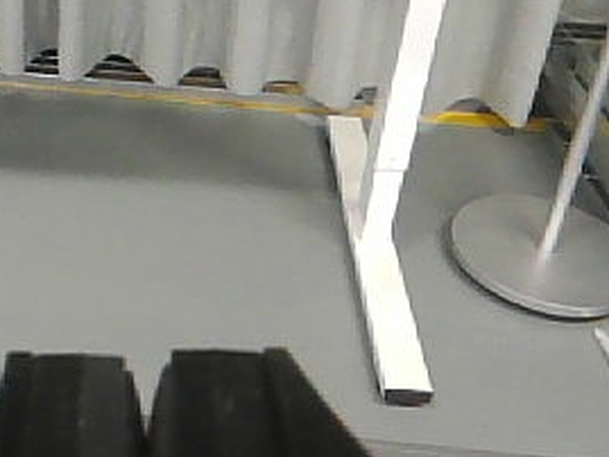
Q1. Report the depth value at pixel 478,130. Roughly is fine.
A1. 209cm.

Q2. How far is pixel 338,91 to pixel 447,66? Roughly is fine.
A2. 20cm.

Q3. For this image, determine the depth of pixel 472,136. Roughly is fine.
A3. 206cm.

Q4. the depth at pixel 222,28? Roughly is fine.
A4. 200cm.

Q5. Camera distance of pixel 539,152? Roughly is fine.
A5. 205cm.

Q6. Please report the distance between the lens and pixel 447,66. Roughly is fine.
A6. 205cm.

